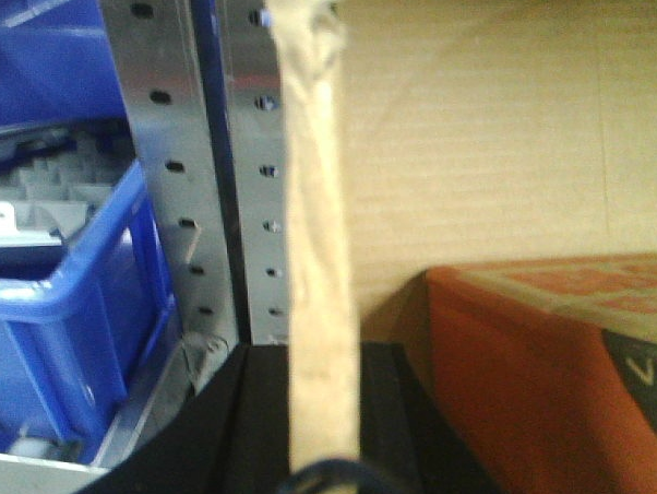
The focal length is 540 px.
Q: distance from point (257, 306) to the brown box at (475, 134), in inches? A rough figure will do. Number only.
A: 8
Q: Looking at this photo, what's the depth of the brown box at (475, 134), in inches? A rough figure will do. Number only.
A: 10
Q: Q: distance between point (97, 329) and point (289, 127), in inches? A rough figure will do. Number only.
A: 15
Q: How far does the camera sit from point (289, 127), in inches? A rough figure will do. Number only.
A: 3
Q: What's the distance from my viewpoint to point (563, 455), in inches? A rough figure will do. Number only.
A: 6
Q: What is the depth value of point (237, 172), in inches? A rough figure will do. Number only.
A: 13
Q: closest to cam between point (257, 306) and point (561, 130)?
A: point (561, 130)
